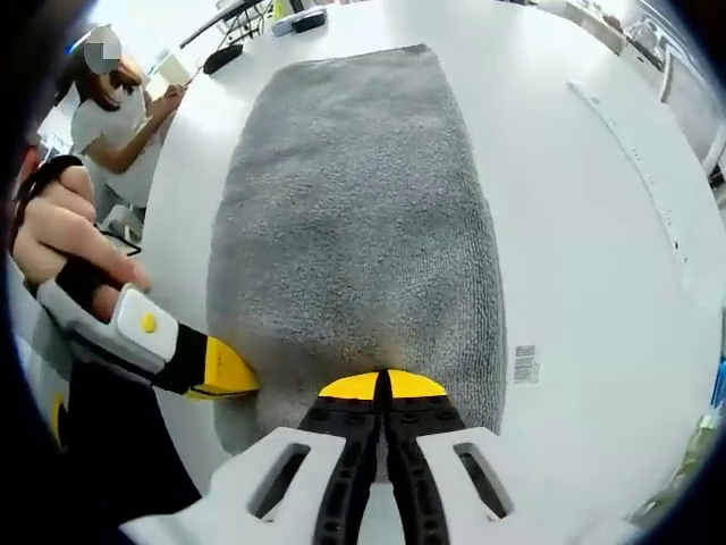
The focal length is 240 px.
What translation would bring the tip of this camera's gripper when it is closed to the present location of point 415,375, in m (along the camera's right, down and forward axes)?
(0.006, -0.005, -0.028)

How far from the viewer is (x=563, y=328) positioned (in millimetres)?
112

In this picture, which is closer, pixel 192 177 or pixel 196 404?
pixel 196 404

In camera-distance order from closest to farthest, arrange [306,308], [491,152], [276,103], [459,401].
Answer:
[459,401] < [306,308] < [491,152] < [276,103]

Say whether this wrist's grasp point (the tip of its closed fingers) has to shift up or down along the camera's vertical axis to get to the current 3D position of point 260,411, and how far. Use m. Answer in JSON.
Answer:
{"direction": "down", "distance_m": 0.034}

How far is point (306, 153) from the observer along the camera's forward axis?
0.154m

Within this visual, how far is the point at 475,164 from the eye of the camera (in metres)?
0.144

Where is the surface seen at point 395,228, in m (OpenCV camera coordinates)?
(0.010, -0.019, 0.129)

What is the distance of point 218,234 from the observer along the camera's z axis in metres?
0.154

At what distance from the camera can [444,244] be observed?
12.1 cm

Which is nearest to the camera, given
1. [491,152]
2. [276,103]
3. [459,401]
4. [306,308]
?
[459,401]

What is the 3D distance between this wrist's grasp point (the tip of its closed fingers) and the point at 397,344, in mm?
23

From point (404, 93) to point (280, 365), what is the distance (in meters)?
0.213

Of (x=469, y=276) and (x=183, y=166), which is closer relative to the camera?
(x=469, y=276)

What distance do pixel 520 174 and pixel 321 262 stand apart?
146mm

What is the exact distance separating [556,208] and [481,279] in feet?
0.289

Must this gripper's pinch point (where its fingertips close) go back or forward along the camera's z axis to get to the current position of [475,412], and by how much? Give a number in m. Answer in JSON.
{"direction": "back", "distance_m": 0.030}

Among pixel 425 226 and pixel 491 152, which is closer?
pixel 425 226

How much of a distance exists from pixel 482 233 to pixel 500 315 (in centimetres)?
4.5

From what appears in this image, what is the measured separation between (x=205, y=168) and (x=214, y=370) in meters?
0.204

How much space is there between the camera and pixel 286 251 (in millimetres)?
135

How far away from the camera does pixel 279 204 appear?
145 millimetres

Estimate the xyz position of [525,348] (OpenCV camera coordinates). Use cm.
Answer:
(8.6, 4.8, 11.3)

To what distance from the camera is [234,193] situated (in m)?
0.160

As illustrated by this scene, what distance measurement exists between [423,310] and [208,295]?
0.488ft

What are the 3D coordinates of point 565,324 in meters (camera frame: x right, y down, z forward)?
(0.118, 0.038, 0.112)

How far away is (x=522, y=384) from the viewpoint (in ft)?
0.356
